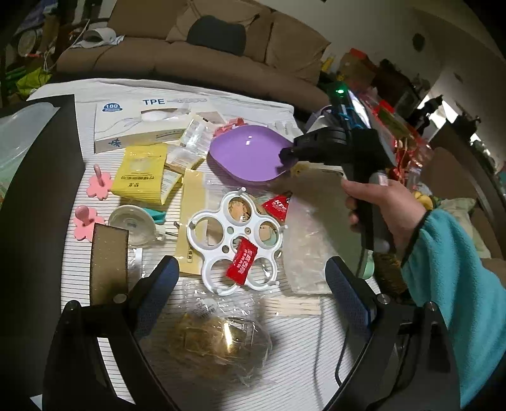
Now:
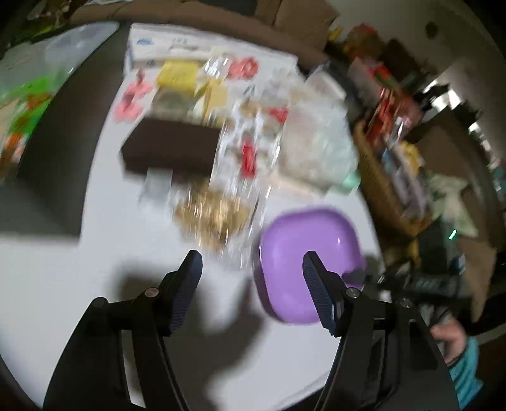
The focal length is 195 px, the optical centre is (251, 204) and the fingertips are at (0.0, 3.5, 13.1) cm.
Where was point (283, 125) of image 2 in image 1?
[284, 221]
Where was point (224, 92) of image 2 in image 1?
[203, 189]
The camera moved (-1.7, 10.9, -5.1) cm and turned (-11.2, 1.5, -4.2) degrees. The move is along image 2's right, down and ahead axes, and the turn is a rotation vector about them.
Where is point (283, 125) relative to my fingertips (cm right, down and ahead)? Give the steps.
Match in image 1: (284, 221)
Lens distortion: too large to triangulate
Depth by eye ≈ 29.9 cm
Right of the camera ≈ 5.2 cm
Down from the camera ≈ -13.0 cm
Offset = (right, down, depth) − fingertips = (5.2, -13.0, 29.9) − (0.0, 3.5, 13.1) = (5.2, -16.5, 16.8) cm
Between the fingers? no
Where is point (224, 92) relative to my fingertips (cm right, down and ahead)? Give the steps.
Match in image 1: (203, 189)
Lens distortion: too large to triangulate
Depth by eye ≈ 24.5 cm
Right of the camera ≈ -3.8 cm
Down from the camera ≈ -16.0 cm
Offset = (right, down, depth) − fingertips = (-3.8, -16.0, 24.5) − (0.0, 3.5, 13.1) = (-3.8, -19.5, 11.4) cm
Between the fingers? no
